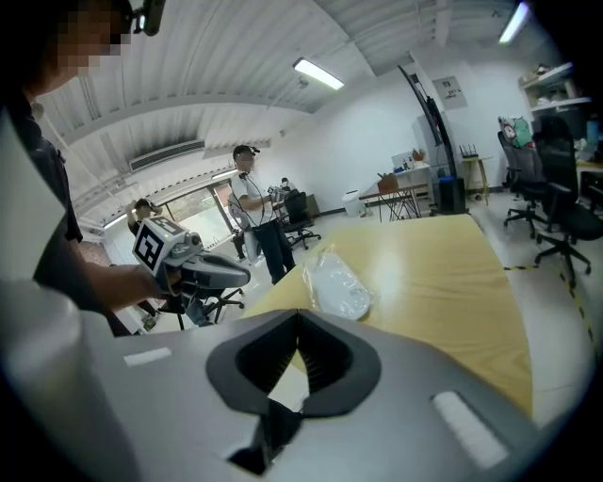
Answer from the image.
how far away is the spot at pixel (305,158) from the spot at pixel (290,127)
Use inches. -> I get 41.4 inches.
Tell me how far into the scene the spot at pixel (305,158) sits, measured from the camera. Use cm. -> Close to 368.8 centimetres.
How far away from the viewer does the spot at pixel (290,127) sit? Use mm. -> It's 3461 millimetres away.
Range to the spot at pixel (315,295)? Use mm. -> Maybe 341 millimetres.
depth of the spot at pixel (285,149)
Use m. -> The camera is 3.920 metres from the spot at pixel (285,149).
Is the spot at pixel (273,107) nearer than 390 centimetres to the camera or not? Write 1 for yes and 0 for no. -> 1
